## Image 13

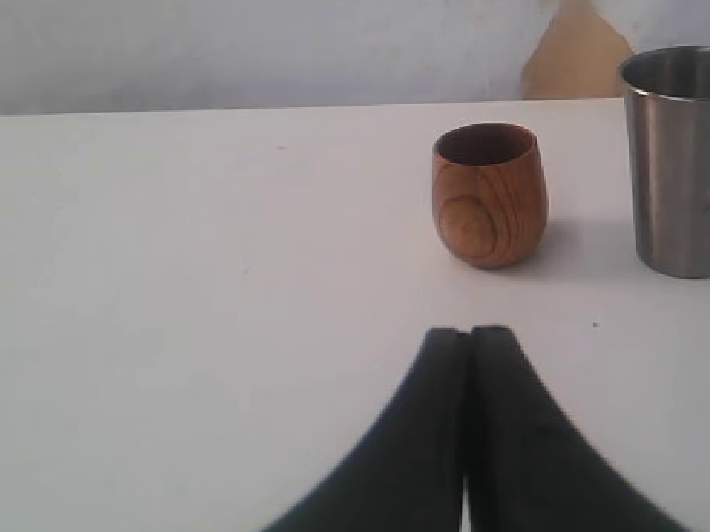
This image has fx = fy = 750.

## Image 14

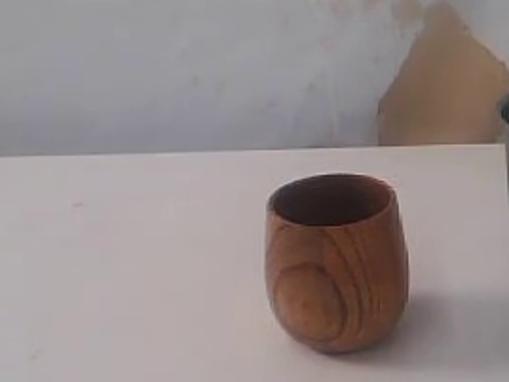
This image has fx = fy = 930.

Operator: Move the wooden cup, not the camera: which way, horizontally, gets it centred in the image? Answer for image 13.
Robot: left
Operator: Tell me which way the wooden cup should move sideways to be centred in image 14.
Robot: left
